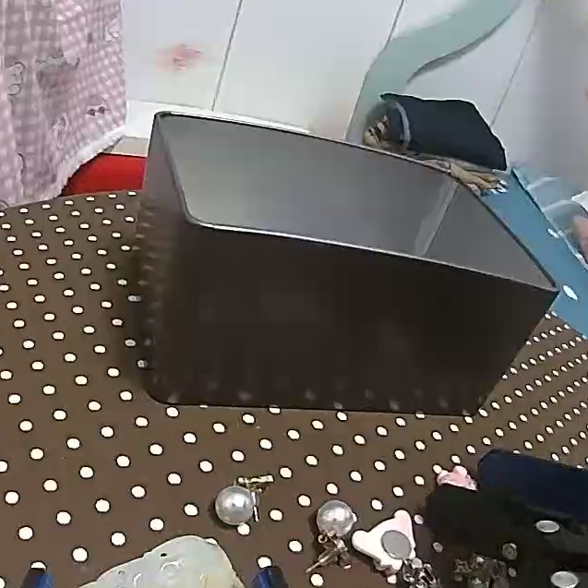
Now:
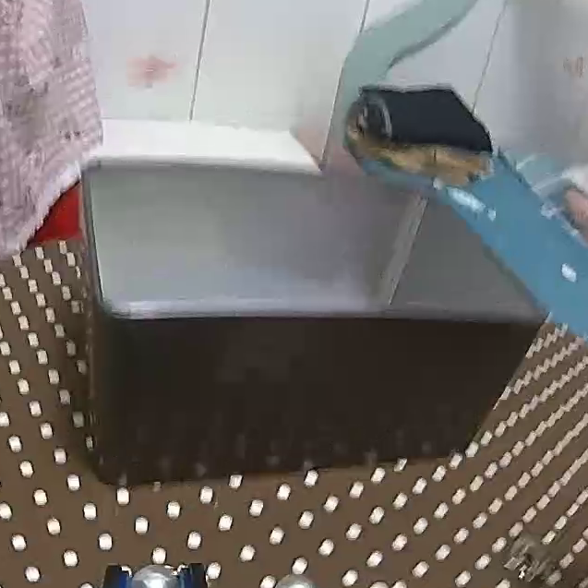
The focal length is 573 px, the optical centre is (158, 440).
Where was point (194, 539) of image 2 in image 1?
[238, 455]
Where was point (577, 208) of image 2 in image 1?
[584, 232]
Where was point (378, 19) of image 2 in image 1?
[406, 31]
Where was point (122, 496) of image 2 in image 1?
[171, 412]
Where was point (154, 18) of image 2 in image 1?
[187, 6]
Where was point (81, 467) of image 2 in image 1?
[133, 384]
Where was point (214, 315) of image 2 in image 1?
[284, 241]
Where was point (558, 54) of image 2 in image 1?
[580, 83]
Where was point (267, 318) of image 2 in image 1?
[328, 251]
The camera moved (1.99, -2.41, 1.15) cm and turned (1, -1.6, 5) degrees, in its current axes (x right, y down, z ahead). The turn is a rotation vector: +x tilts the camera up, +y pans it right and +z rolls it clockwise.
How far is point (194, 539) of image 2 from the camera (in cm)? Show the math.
Same point in image 1: (238, 455)
Lens distortion: small
Without the rotation = (238, 455) rotated by (-1, 1.6, -5) degrees = (256, 457)
Parallax in y = 457 - 539 = -82 px
Pixels from centre = 457 - 440 = 17 px
Depth = (focal length · move down - pixels from centre · move ahead) / parallax = (573 · (-2.41) - 17 · 1.15) / (-82) = (-1380.93 - 19.55) / (-82) = -1400.48 / (-82) = 17.1 cm
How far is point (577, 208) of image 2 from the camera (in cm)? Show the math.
Same point in image 1: (584, 232)
Lens distortion: too large to triangulate
Depth ≈ 108.0 cm
